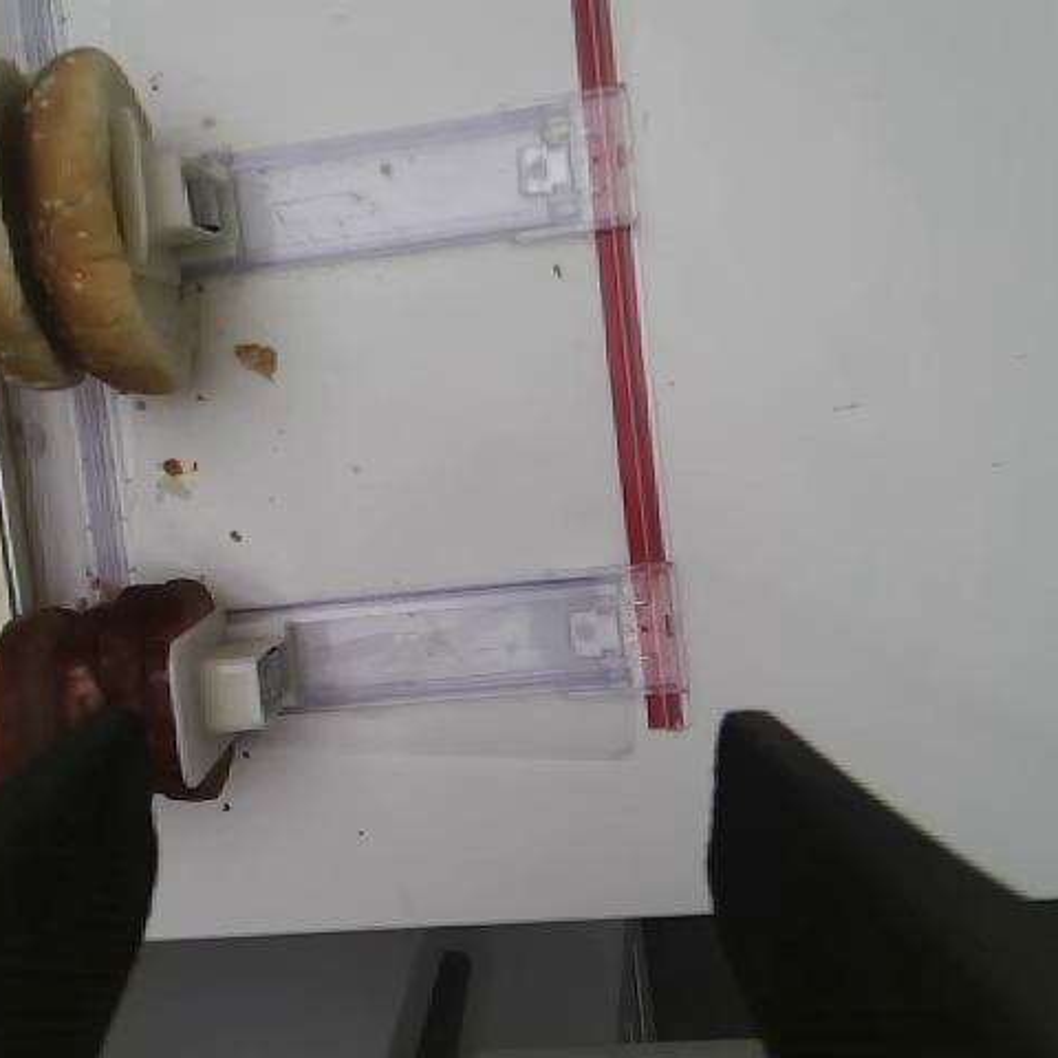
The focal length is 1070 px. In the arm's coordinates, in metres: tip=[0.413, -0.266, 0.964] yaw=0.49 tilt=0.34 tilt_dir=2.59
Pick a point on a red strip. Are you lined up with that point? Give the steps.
Red strip: at (640, 505)
Spot straight below the gripper: (549, 548)
Offset right in the image ≈ 0.026 m
Offset up in the image ≈ 0.013 m
Image right, in the arm's axes = (cos(yaw), sin(yaw)) = (cos(0.49), sin(0.49)) = (0.882, 0.471)
Image up, in the arm's axes = (-sin(yaw), cos(yaw)) = (-0.471, 0.882)
Move = offset right · image right + offset up · image up = 0.026 · (0.882, 0.471) + 0.013 · (-0.471, 0.882) = (0.017, 0.024) m
Goal = tip + move = (0.413, -0.266) + (0.017, 0.024) = (0.430, -0.242) m
Length of the move = √(0.017² + 0.024²) = 0.029 m
Lined up (within 0.02 m)? 0.029 ≥ 0.02, so no
